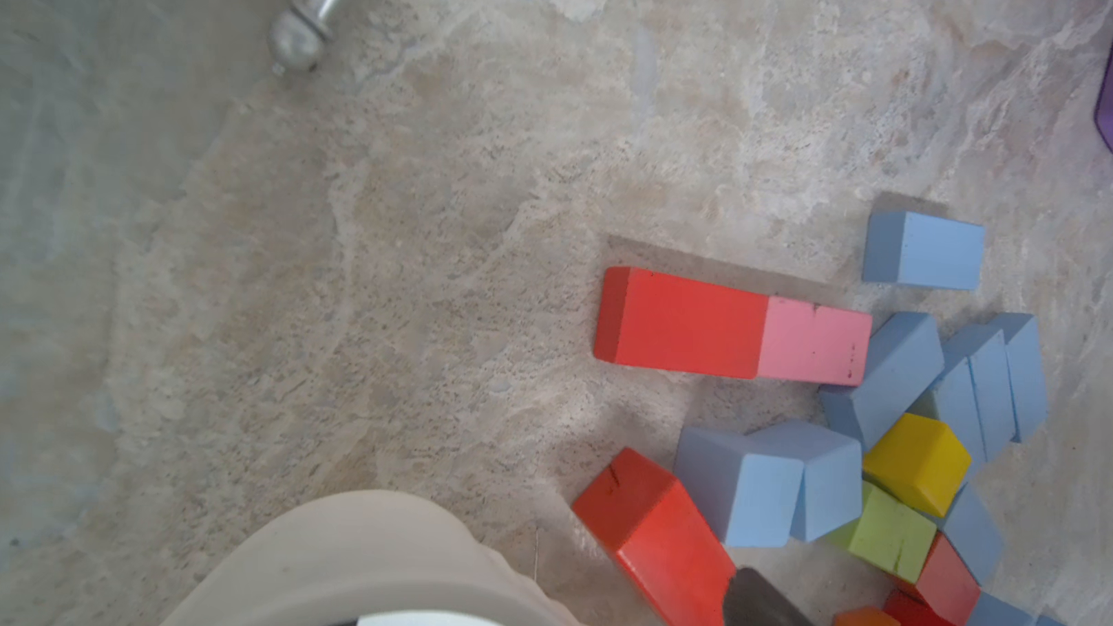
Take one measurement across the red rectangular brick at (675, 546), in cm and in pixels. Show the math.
True size ≈ 2.9 cm
Endpoints: (632, 583), (706, 522)
Apparent size = sqrt((706 - 632)^2 + (583 - 522)^2) = 96 px
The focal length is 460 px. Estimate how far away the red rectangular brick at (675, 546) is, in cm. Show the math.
Distance from the camera = focal length * true size / apparent size = 460 * 2.9 / 96 = 13.9 cm
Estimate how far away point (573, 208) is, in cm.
14.4
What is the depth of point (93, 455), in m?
0.105
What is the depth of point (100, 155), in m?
0.100
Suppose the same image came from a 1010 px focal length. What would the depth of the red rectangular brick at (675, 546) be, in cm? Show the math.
Distance from the camera = focal length * true size / apparent size = 1010 * 2.9 / 96 = 30.5 cm
